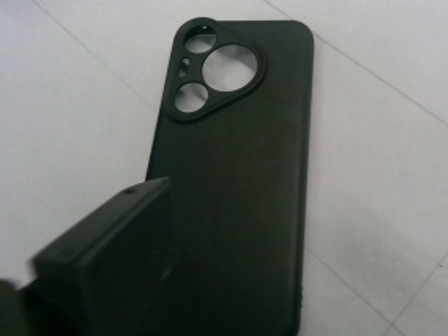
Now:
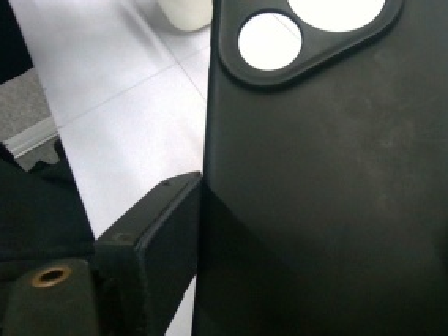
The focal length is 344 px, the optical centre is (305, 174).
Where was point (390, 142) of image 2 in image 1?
moved
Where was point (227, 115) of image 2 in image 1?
moved
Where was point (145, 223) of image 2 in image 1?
on the gripper
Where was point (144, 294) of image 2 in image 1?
on the gripper
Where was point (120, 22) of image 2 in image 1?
out of view
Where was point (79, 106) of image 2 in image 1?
out of view
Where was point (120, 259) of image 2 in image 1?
on the gripper
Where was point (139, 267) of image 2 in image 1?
on the gripper
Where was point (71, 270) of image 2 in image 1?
on the gripper
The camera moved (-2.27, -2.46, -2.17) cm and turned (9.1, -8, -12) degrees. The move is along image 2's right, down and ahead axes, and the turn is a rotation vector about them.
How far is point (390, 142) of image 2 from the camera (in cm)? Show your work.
Same point in image 1: it moved, so can't triangulate
Depth ≈ 8.2 cm
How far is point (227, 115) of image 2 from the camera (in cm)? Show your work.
Same point in image 1: it moved, so can't triangulate
Depth ≈ 8.4 cm
